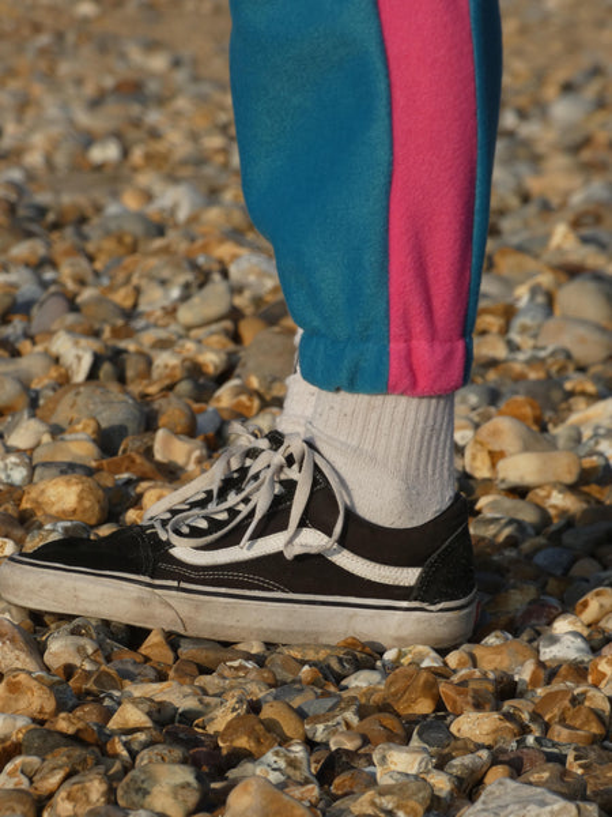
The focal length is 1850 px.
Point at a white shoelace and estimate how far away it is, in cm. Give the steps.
Location: (248, 494)
Edges: (144, 522), (335, 473)
Size in pixels = √((335 − 144)² + (522 − 473)²) = 197 px
Physical size ≈ 11.0 cm
Depth = focal length × physical size / size in pixels = 1850 × 11.0 / 197 = 103.3 cm
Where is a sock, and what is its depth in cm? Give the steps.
Location: (380, 448)
Edges: (287, 391), (453, 494)
Size in pixels = √((453 − 287)² + (494 − 391)²) = 195 px
Physical size ≈ 10.8 cm
Depth = focal length × physical size / size in pixels = 1850 × 10.8 / 195 = 102.5 cm
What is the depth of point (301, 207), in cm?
96.1
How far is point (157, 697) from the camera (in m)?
0.945
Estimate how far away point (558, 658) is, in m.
1.025
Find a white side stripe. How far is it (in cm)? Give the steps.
Location: (303, 542)
Edges: (173, 548), (420, 569)
Size in pixels = √((420 − 173)² + (569 − 548)²) = 248 px
Physical size ≈ 13.8 cm
Depth = focal length × physical size / size in pixels = 1850 × 13.8 / 248 = 102.9 cm
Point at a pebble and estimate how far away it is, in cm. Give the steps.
Location: (98, 409)
Edges: (48, 401), (143, 422)
Size in pixels = √((143 − 48)² + (422 − 401)²) = 97 px
Physical size ≈ 7.1 cm
Depth = focal length × physical size / size in pixels = 1850 × 7.1 / 97 = 135.4 cm
